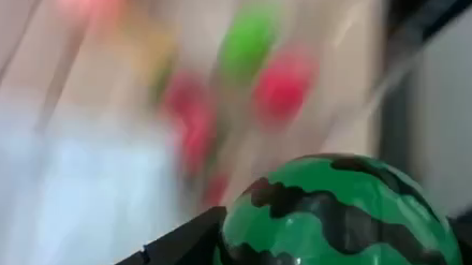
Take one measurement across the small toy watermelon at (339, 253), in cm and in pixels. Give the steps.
Real size ≈ 5.5 cm
Opposite edges: (216, 253), (459, 253)
Size in pixels = 459 − 216 = 243 px
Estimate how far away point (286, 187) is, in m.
0.08
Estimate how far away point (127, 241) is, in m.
0.27
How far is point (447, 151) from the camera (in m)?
1.49
